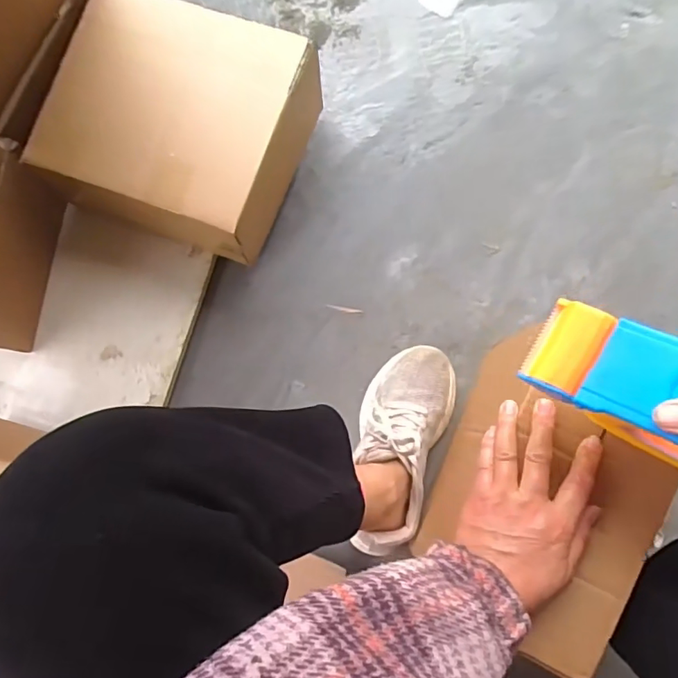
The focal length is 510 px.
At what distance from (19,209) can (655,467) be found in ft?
2.327

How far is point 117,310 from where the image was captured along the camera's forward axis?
669mm

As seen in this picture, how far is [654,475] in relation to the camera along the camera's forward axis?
0.408 meters

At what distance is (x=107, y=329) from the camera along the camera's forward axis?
0.667m

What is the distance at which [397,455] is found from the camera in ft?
1.776

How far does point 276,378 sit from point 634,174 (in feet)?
1.722

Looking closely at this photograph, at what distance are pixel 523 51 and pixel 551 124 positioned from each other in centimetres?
10.7

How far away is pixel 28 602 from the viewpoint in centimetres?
25.0

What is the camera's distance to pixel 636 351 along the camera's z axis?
326mm

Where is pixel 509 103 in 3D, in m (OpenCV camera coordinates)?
(0.221, -0.307, 0.698)

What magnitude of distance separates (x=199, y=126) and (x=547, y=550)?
0.537 metres

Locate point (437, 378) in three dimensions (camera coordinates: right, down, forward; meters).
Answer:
(0.115, 0.047, 0.606)

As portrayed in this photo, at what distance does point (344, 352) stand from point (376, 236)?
15.8 cm

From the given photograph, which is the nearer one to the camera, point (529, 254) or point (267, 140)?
point (267, 140)

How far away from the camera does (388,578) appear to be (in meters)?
0.316

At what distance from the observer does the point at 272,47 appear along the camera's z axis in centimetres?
56.8

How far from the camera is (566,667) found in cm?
38.7

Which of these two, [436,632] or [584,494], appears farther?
[584,494]

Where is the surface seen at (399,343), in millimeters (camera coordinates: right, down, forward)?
(76, 6, 659)

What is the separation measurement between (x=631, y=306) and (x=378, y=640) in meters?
0.536

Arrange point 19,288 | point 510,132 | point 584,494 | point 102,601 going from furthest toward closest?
point 510,132
point 19,288
point 584,494
point 102,601

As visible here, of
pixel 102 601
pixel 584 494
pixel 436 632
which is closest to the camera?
pixel 102 601
